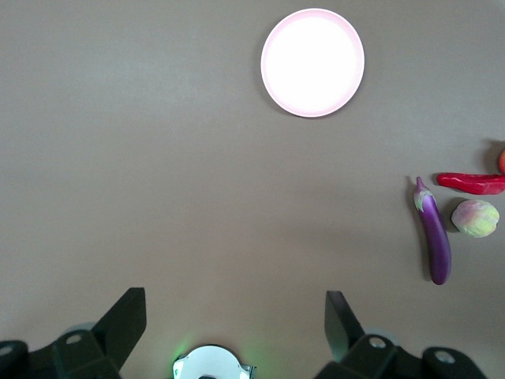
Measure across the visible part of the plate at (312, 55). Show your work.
True size ≈ 19.9 cm
Edges: (261, 63), (364, 63)
Apparent size = 364 − 261 = 103 px
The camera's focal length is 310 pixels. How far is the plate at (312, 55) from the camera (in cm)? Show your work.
Depth = focal length × true size ÷ apparent size = 310 × 19.9 ÷ 103 = 59.9 cm
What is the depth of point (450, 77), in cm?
61.2
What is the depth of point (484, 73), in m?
0.609
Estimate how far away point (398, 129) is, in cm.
63.4
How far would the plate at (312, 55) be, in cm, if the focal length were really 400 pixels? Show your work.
Depth = focal length × true size ÷ apparent size = 400 × 19.9 ÷ 103 = 77.3 cm
